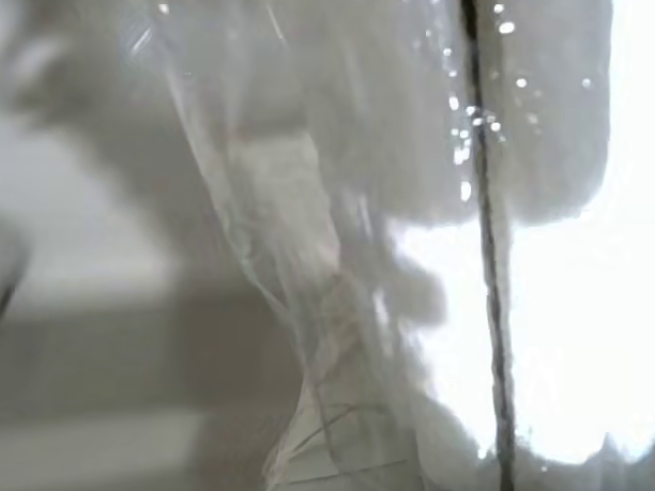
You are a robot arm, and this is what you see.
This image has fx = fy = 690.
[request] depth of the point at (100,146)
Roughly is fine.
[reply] 48 centimeters from the camera.
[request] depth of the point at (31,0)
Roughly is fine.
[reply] 43 centimeters from the camera.
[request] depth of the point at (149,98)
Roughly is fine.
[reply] 47 centimeters from the camera.
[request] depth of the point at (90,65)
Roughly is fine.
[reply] 45 centimeters from the camera.
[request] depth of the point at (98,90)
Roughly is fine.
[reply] 46 centimeters from the camera.
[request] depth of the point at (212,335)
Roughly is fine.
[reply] 54 centimeters from the camera.
